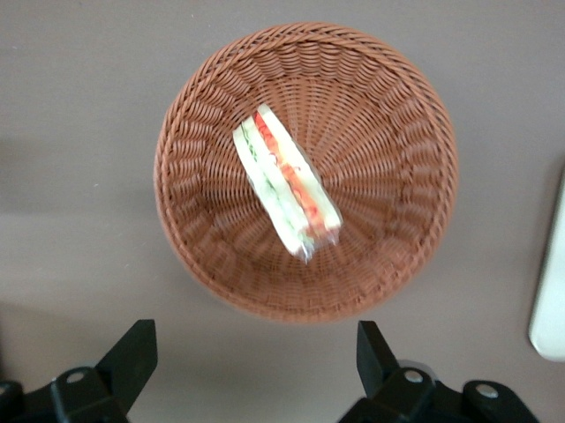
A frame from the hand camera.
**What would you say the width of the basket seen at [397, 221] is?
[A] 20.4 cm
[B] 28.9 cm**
B

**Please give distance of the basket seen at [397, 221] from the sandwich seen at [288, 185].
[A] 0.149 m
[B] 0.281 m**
A

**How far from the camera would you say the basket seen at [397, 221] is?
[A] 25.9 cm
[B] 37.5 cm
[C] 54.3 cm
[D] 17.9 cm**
B

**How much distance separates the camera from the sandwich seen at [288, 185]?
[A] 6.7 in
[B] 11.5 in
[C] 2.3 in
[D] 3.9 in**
B

